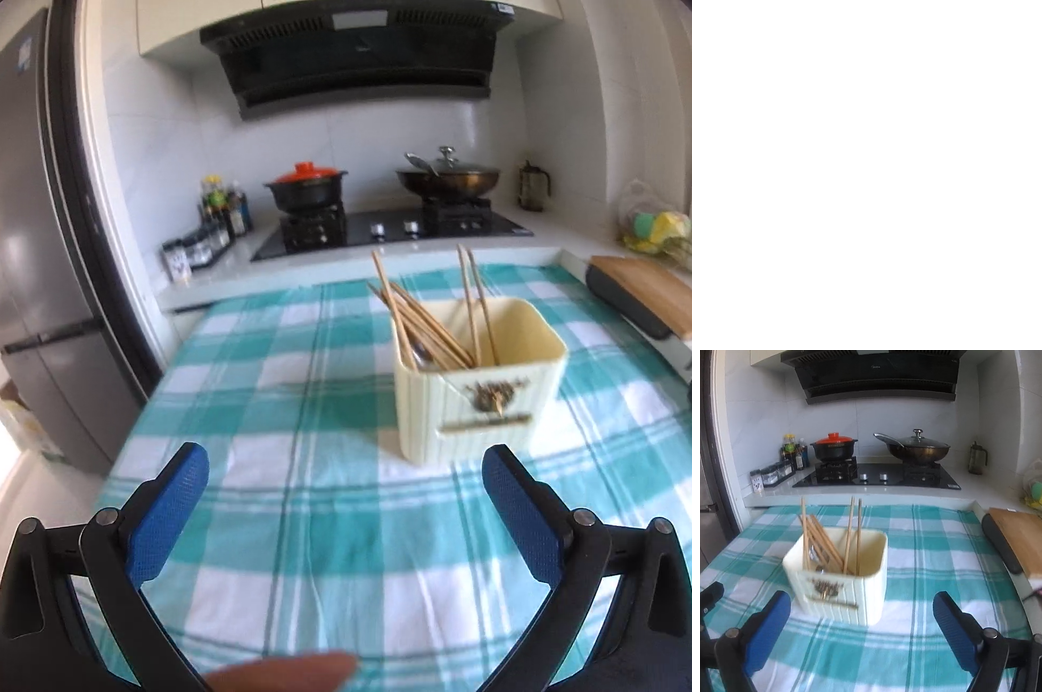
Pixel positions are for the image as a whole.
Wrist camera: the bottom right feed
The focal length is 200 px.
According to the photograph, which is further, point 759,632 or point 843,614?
point 843,614

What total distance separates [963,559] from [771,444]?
1148 mm

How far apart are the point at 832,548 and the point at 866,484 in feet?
1.63

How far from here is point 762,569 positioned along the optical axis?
0.45m

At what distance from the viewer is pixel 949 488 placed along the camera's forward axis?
0.76 m

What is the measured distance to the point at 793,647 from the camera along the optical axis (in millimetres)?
267

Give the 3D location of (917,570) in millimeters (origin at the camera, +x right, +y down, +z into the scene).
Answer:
(109, 113, 437)

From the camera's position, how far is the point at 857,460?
1.23m

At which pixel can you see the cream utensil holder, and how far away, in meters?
(838, 597), 0.281 meters

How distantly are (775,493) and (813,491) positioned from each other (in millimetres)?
193

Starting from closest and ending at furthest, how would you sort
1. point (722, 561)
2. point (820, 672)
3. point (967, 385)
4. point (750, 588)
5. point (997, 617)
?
point (820, 672)
point (997, 617)
point (750, 588)
point (722, 561)
point (967, 385)

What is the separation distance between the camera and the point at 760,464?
3.025 feet

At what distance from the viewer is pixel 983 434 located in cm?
94.4

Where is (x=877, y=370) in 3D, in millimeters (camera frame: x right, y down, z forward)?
(49, -813, 823)

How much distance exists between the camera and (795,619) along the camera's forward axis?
1.055 ft

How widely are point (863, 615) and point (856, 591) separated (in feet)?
0.20

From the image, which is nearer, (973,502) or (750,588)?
(750,588)

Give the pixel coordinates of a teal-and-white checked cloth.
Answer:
[896,660]

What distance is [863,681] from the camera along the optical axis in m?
0.22
